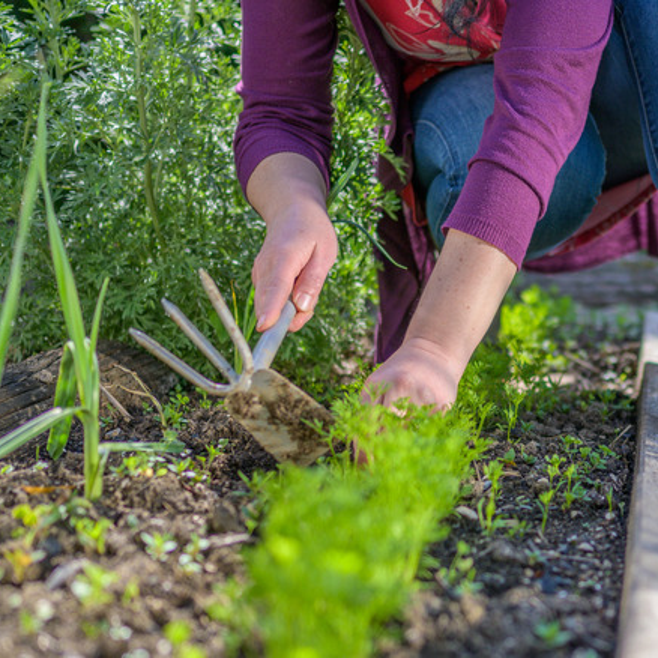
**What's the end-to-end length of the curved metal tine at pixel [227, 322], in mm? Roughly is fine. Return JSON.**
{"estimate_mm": 109}

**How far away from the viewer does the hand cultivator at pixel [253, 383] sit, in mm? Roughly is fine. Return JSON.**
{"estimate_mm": 1132}

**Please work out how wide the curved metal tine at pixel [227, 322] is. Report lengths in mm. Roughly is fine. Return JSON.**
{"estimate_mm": 12}

